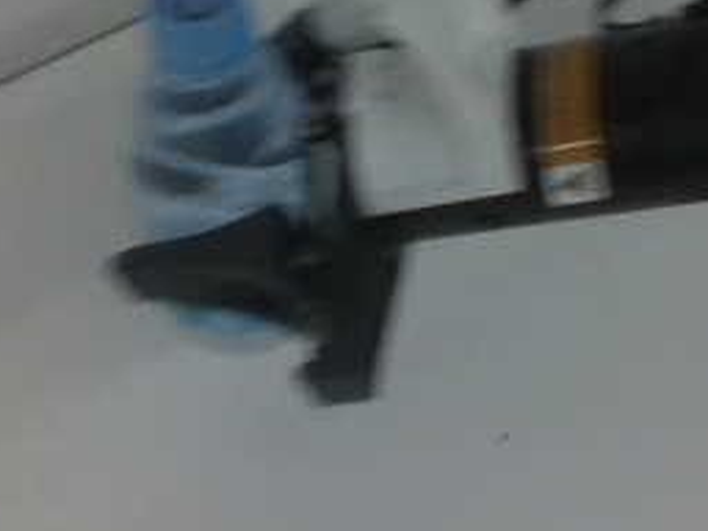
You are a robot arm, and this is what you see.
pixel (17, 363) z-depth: 53.6 cm
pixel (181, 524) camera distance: 49.7 cm
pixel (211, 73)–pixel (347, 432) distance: 18.3 cm
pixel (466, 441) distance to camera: 51.4 cm
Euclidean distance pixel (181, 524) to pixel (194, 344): 7.9 cm
